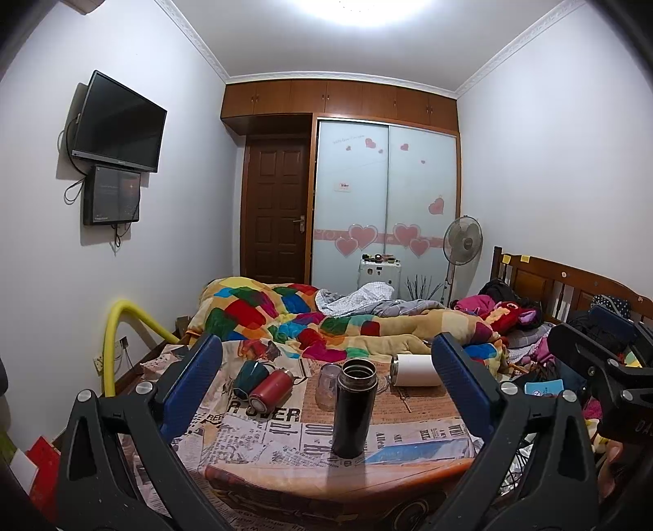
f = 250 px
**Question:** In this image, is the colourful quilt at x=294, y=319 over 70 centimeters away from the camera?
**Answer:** Yes.

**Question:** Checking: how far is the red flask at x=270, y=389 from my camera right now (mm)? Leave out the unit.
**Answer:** 489

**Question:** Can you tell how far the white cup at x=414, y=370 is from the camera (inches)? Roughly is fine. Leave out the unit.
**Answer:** 21

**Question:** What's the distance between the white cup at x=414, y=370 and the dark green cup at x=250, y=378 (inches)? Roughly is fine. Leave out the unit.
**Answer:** 15

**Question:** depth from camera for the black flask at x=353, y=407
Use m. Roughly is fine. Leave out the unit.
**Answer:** 0.33

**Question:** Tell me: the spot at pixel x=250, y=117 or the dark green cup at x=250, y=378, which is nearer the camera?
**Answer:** dark green cup at x=250, y=378

